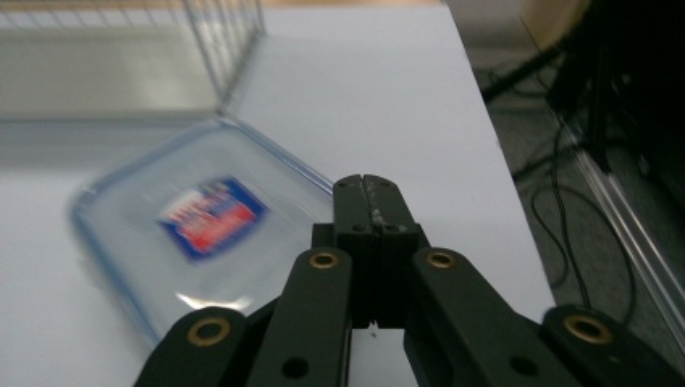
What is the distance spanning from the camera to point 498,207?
0.642 feet

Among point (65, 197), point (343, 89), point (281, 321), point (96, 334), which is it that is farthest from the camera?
point (343, 89)

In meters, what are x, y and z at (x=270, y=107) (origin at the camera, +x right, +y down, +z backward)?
(-0.055, -0.068, -0.275)

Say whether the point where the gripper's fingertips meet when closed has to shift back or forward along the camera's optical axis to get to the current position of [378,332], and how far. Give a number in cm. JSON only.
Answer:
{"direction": "forward", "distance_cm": 4.3}

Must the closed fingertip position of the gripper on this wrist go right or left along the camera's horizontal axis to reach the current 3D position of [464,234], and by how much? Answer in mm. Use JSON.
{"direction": "right", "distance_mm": 56}

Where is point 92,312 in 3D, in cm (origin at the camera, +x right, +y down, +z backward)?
(-12.1, 5.8, -17.0)

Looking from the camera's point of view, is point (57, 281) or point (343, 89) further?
point (343, 89)

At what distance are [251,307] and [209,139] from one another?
138 millimetres

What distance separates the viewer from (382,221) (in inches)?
3.31

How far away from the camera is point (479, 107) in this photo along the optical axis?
25.9 cm

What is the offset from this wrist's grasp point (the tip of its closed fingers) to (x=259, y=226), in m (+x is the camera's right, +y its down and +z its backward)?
(-0.055, 0.010, -0.086)

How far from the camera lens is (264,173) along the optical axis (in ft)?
0.744

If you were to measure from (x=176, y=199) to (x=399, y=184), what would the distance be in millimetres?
138

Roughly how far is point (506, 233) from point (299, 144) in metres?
0.141

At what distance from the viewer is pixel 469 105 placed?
0.854ft

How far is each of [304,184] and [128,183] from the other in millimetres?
118

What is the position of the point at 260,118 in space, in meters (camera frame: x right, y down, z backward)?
(-0.061, -0.058, -0.266)

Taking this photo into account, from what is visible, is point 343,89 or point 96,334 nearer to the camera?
point 96,334

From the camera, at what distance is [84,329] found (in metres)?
0.164

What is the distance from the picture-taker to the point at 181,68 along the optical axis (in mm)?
306

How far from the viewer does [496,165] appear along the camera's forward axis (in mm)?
218

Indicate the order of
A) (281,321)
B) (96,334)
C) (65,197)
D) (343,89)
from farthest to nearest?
(343,89), (65,197), (96,334), (281,321)

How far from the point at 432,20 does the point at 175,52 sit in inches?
10.10

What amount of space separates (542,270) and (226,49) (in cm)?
31.1

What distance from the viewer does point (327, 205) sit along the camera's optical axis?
20.5 centimetres

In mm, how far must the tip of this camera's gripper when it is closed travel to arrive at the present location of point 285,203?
105

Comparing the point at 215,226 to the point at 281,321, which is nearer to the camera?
the point at 281,321
